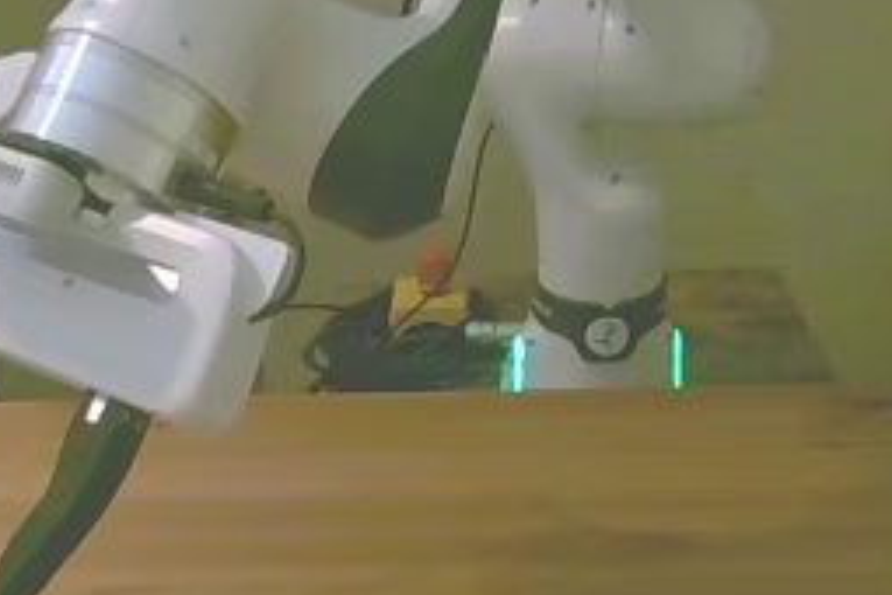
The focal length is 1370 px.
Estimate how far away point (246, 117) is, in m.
0.620
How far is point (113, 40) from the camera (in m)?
0.530
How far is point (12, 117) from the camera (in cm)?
53.8
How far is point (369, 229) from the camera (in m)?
0.636
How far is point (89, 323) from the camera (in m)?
0.529
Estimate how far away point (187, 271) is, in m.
0.519
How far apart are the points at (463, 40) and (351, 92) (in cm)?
6.1
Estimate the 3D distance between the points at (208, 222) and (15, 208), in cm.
9.2
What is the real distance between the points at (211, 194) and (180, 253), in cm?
3.3
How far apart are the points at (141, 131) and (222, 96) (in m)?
0.040
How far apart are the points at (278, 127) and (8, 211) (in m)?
0.129
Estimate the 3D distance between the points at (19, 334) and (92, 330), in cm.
3.4
